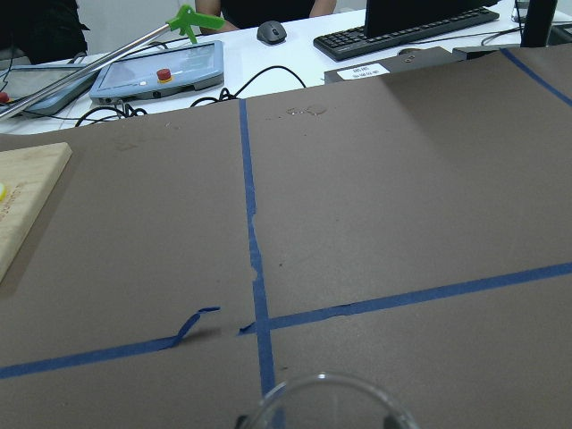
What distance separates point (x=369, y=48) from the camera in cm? Point (x=369, y=48) appears at a camera distance of 94.8 centimetres.
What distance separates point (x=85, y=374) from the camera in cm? Point (x=85, y=374) appears at a camera distance of 29.9 centimetres.
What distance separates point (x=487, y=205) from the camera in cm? Point (x=487, y=205) appears at a camera distance of 38.3 centimetres.
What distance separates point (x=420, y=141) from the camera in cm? Point (x=420, y=141) appears at a camera distance of 47.5 centimetres.
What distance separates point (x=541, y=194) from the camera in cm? Point (x=541, y=194) appears at a camera distance of 38.6 centimetres.
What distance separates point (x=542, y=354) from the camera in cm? Point (x=542, y=354) appears at a camera distance of 27.1 centimetres.
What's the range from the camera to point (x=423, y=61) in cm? The distance between the lens and point (x=423, y=61) is 72.4 centimetres.
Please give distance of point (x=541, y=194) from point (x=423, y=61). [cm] A string stretched from point (x=541, y=194) to point (x=423, y=61) would measure 41.9 centimetres.
